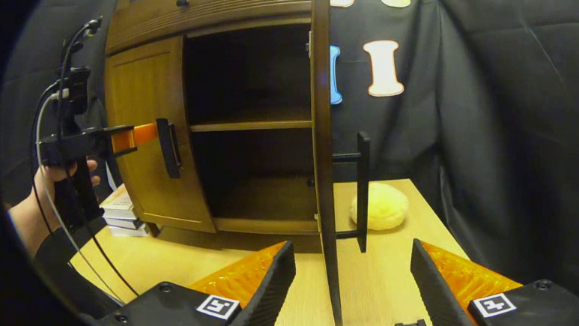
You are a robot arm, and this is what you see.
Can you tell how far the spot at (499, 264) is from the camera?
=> Approx. 61.8 centimetres
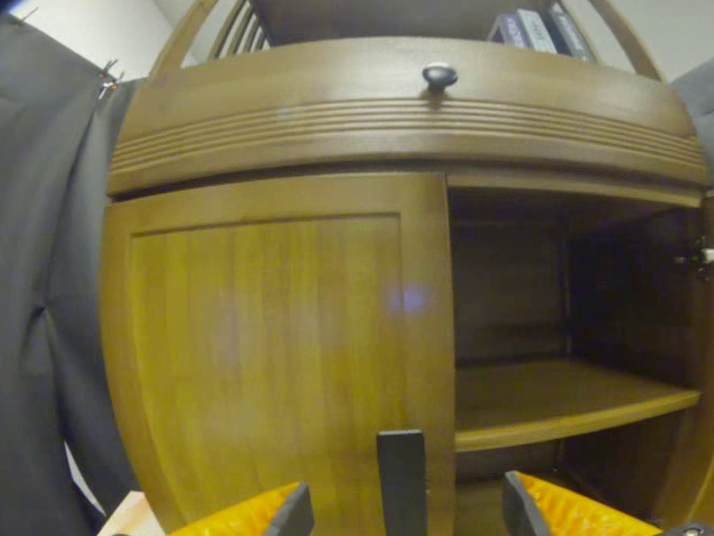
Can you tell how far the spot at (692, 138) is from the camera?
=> Approx. 16.3 centimetres
